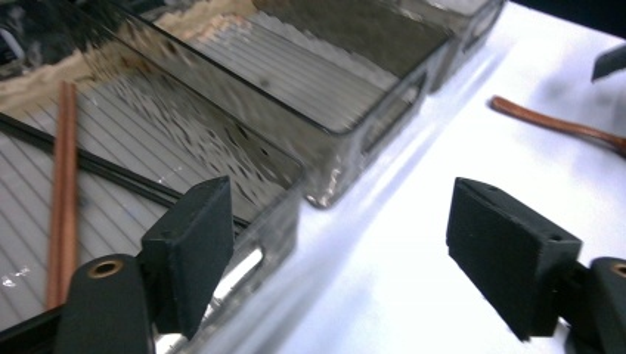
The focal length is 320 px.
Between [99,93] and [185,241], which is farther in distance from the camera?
[99,93]

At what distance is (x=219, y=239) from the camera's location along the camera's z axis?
0.088 meters

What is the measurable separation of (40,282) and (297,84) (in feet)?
0.787

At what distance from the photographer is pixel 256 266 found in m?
0.162

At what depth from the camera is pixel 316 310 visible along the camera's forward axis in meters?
0.185

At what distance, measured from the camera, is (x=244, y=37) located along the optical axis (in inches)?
13.76

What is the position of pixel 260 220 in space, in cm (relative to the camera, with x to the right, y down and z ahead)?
(-2.2, 1.8, 13.3)

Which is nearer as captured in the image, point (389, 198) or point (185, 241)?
point (185, 241)

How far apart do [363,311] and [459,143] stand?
0.171 metres

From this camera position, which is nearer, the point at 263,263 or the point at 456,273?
the point at 263,263

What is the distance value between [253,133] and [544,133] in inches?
10.95

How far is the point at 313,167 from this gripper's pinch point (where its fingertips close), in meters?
0.082

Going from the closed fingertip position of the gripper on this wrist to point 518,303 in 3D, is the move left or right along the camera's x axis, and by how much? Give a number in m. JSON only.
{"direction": "right", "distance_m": 0.038}

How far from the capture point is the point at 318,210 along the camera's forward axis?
0.225 metres

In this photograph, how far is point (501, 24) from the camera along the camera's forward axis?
411 mm

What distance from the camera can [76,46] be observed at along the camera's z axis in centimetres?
26.7

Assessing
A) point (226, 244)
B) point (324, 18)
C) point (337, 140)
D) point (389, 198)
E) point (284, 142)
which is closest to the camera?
point (226, 244)

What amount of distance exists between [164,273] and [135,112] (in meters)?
0.241

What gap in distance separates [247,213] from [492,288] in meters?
0.162

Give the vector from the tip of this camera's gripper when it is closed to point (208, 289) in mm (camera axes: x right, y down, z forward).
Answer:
(-36, 21, -33)

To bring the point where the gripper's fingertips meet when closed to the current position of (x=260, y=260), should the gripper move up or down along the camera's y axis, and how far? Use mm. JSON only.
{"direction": "down", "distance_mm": 35}

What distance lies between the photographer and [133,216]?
21.0 cm

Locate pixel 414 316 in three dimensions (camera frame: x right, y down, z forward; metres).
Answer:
(0.059, 0.082, 0.188)

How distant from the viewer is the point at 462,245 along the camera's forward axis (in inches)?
3.65

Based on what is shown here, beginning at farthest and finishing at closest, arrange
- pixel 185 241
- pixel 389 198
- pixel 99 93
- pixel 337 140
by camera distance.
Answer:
pixel 99 93 > pixel 389 198 > pixel 337 140 > pixel 185 241

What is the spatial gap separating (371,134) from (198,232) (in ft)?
0.540

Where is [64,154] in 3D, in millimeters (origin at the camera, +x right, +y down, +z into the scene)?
(-177, -16, 226)
